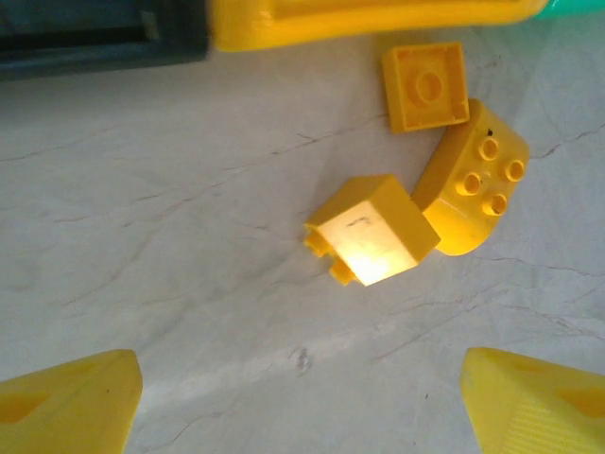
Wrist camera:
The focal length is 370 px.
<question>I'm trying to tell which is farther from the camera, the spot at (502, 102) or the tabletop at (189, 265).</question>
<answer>The spot at (502, 102) lies farther out.</answer>
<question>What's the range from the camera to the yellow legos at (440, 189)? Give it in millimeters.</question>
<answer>It's about 146 mm away.</answer>
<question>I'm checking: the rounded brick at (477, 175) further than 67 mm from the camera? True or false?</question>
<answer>true</answer>
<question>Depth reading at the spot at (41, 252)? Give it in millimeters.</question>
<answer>The camera is 123 mm from the spot at (41, 252).</answer>
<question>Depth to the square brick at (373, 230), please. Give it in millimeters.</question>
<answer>Approximately 127 mm.</answer>
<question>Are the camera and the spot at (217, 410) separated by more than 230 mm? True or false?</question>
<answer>false</answer>
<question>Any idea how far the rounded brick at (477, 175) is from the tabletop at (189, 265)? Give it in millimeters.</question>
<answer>~116 mm</answer>
